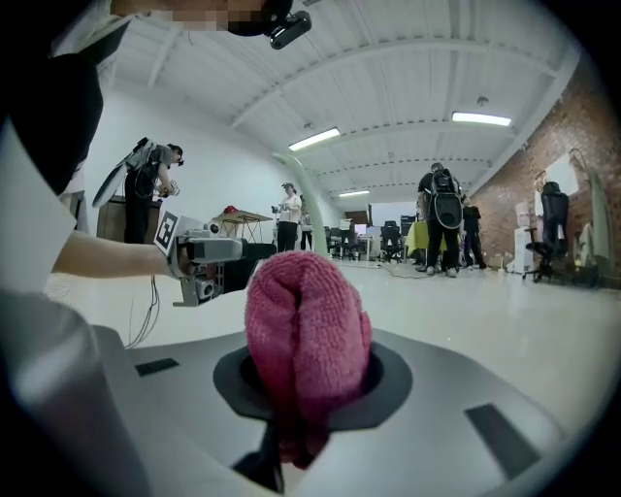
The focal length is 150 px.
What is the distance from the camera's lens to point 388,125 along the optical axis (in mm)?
2353

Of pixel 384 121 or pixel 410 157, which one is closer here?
pixel 384 121

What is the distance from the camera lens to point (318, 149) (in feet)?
10.496

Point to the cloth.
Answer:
(306, 335)

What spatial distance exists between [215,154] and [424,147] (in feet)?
15.505

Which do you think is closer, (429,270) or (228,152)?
(429,270)

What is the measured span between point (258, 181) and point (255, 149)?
786mm

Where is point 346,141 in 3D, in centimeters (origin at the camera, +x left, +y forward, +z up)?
(-72.5, 285.1, 245.4)

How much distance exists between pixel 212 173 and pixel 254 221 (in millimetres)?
1269

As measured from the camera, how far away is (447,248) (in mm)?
1639

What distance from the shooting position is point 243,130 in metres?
2.567

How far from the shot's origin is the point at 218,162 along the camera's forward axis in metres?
2.277

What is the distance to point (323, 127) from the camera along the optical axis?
267.3cm

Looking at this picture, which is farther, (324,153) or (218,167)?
(324,153)

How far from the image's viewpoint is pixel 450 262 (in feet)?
5.473

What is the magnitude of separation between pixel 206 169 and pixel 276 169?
188.1cm

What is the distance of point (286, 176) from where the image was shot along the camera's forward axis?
12.951 feet

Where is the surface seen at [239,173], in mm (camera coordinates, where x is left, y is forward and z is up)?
(1601, 2688, 1602)
